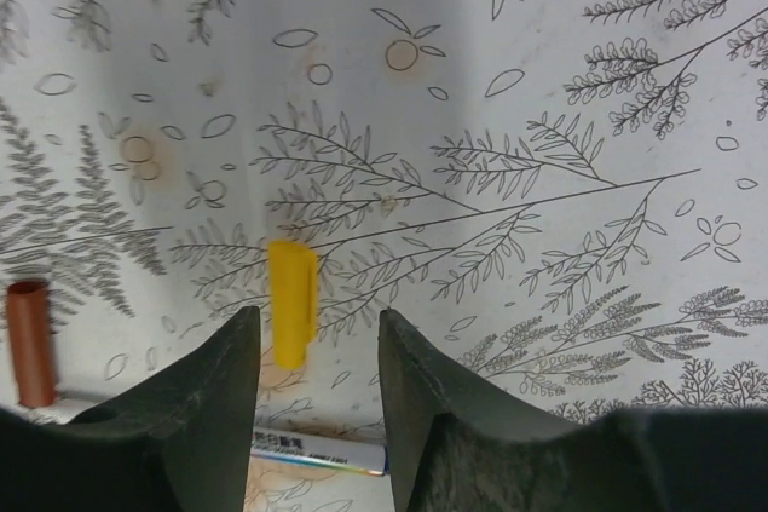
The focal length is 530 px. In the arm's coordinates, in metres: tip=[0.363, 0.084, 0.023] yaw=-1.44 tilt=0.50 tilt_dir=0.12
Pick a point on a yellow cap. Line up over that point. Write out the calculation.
Yellow cap: at (289, 257)
Spot straight below the gripper: (318, 297)
Gap right in the image ~ -0.008 m
Gap up in the image ~ 0.014 m
Image right, in the arm's axes = (cos(yaw), sin(yaw)) = (cos(-1.44), sin(-1.44)) = (0.130, -0.991)
Image up, in the arm's axes = (-sin(yaw), cos(yaw)) = (0.991, 0.130)
Move = gap right * image right + gap up * image up = -0.008 * (0.130, -0.991) + 0.014 * (0.991, 0.130) = (0.013, 0.010) m
Target = tip + move = (0.363, 0.084) + (0.013, 0.010) = (0.376, 0.094) m
Length of the move = sqrt(0.013**2 + 0.010**2) = 0.016 m
Already lined up (within 0.02 m)? 0.016 < 0.02, so yes
